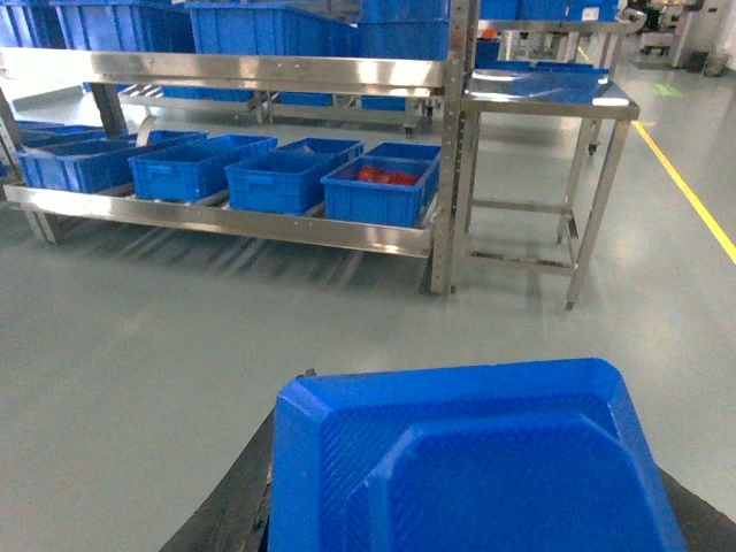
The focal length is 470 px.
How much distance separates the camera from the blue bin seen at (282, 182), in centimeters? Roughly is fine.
173 cm

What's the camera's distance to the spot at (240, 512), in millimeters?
69 mm

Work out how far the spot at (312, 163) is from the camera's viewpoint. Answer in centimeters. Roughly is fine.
208 cm

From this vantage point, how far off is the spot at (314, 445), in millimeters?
69 mm

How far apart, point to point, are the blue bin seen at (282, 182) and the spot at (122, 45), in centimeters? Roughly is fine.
67 cm

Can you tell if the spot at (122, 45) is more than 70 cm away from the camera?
yes

